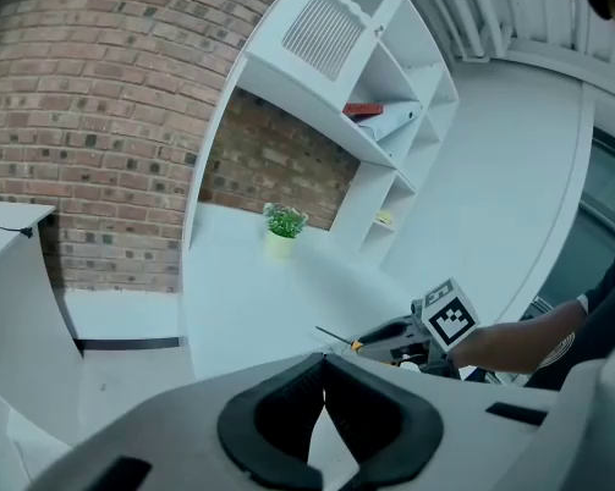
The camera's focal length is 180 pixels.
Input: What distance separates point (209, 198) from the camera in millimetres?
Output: I'd estimate 711 mm.
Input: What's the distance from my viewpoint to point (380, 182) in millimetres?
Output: Close to 812 mm.
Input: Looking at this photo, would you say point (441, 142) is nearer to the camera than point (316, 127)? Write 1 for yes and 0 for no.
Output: 0
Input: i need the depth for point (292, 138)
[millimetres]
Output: Roughly 767 mm from the viewpoint.
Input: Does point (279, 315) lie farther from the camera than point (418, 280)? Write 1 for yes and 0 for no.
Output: 0
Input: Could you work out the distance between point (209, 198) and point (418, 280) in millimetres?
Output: 1284 mm
